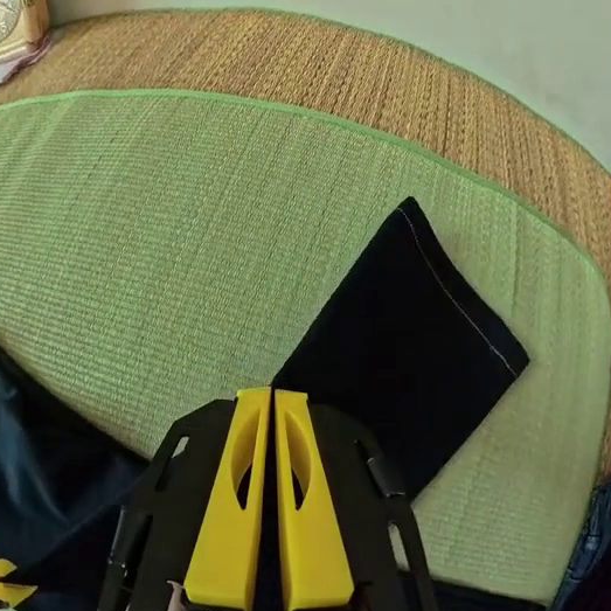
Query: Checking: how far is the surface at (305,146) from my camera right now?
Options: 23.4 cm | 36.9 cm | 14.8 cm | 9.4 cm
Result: 36.9 cm
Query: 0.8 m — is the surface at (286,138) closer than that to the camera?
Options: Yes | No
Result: Yes
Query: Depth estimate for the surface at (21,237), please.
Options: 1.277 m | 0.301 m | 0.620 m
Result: 0.301 m
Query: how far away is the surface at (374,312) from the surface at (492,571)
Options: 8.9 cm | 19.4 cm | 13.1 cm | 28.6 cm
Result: 28.6 cm
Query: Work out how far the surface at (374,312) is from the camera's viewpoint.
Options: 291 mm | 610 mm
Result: 291 mm
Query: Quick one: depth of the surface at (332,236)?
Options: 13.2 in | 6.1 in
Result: 13.2 in
